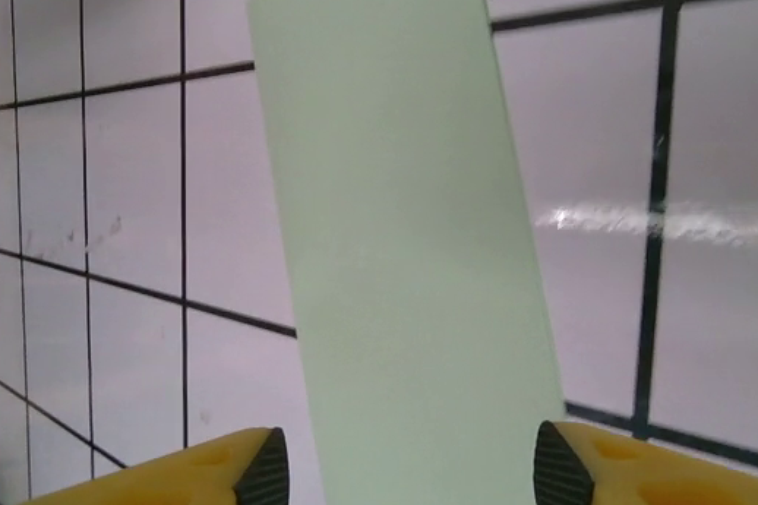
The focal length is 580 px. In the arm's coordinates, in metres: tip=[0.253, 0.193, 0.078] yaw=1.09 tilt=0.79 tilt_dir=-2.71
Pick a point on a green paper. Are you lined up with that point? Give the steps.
Green paper: pixel (420, 302)
Spot straight below the gripper: (581, 370)
Offset right in the image ≈ -0.051 m
Offset up in the image ≈ 0.015 m
Image right, in the arm's axes = (cos(yaw), sin(yaw)) = (cos(1.09), sin(1.09)) = (0.462, 0.887)
Image up, in the arm's axes = (-sin(yaw), cos(yaw)) = (-0.887, 0.462)
Move = offset right × image right + offset up × image up = -0.051 × (0.462, 0.887) + 0.015 × (-0.887, 0.462) = (-0.037, -0.038) m
New position = tip + move = (0.253, 0.193) + (-0.037, -0.038) = (0.216, 0.155) m
Length of the move = √((-0.037)² + (-0.038)²) = 0.053 m
Lined up (within 0.02 m)? 0.053 ≥ 0.02, so no
